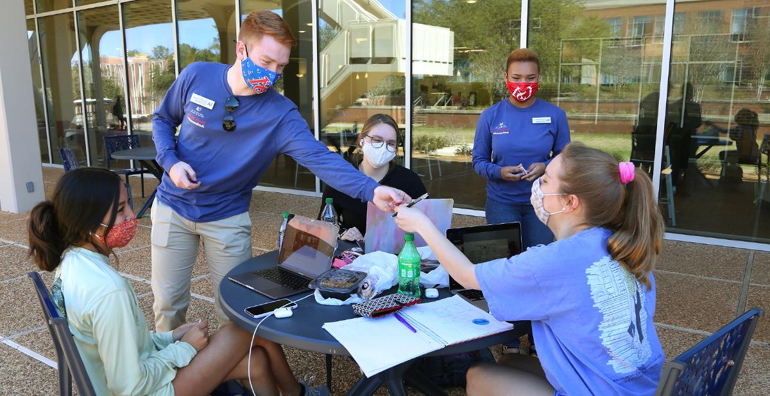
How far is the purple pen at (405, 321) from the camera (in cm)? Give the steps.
Edge pixels: (394, 312), (415, 332)
Actual size across the view ≈ 9.6 cm
Apparent size = √((415 − 394)² + (332 − 312)²) = 29 px
Focal length ≈ 550 px
Depth = focal length × actual size / apparent size = 550 × 9.6 / 29 = 182.1 cm
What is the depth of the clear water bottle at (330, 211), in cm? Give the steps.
Edge pixels: (330, 197), (330, 223)
Actual size across the view ≈ 14.0 cm
Apparent size = 223 − 197 = 26 px
Depth = focal length × actual size / apparent size = 550 × 14.0 / 26 = 296.2 cm
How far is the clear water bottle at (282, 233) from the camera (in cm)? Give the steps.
Edge pixels: (286, 211), (278, 249)
Actual size across the view ≈ 17.8 cm
Apparent size = √((286 − 278)² + (249 − 211)²) = 39 px
Depth = focal length × actual size / apparent size = 550 × 17.8 / 39 = 251.0 cm
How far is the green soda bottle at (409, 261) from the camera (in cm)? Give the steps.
Edge pixels: (409, 232), (409, 296)
Actual size across the view ≈ 24.2 cm
Apparent size = 296 − 232 = 64 px
Depth = focal length × actual size / apparent size = 550 × 24.2 / 64 = 208.0 cm
